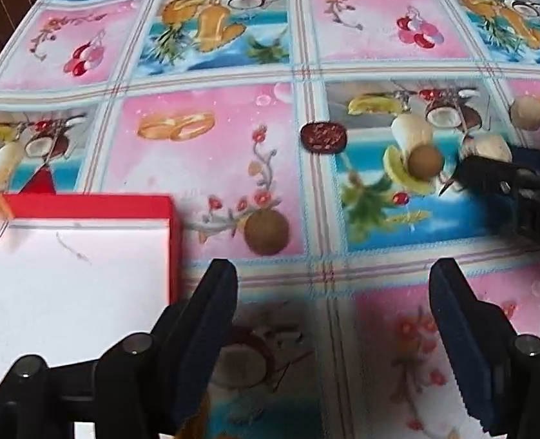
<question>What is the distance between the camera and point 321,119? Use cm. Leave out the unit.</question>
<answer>24.6</answer>
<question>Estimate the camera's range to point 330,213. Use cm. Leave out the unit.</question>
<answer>21.5</answer>
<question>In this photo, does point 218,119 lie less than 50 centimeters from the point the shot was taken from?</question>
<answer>yes</answer>
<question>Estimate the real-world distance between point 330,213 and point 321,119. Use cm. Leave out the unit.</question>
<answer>6.7</answer>
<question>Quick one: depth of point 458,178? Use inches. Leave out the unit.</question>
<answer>8.2</answer>
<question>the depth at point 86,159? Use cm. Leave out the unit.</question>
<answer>24.6</answer>
